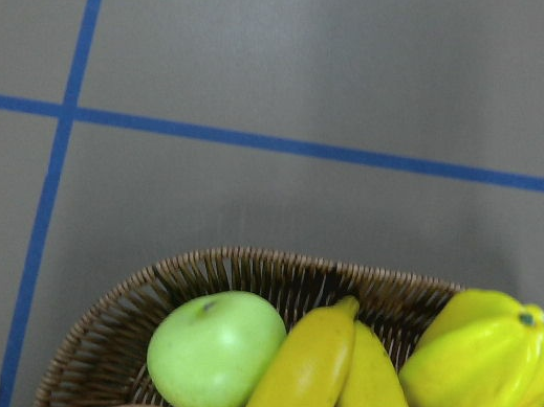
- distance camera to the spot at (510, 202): 12.7 in
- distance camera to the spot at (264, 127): 12.9 in
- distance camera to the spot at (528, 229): 12.6 in
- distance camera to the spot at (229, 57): 13.1 in
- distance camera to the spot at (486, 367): 8.7 in
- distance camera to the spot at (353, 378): 9.2 in
